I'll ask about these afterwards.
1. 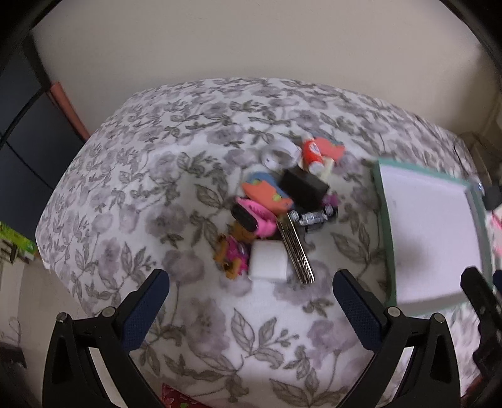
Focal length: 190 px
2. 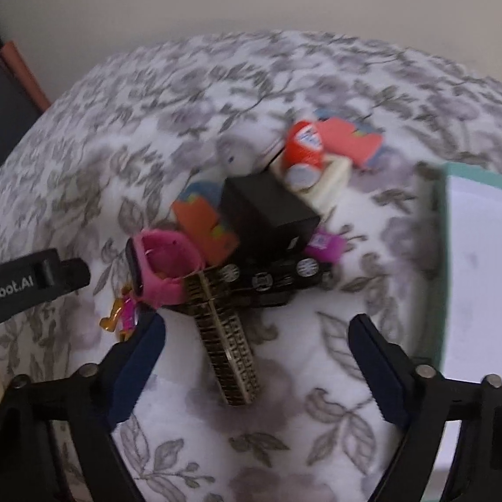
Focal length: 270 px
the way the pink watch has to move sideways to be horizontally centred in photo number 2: right.
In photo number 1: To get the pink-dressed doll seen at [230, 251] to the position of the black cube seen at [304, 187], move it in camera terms 8 centimeters right, 7 centimeters up and 0 centimeters back.
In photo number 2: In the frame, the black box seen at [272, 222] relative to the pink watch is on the right.
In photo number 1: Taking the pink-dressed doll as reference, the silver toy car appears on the right side in the photo.
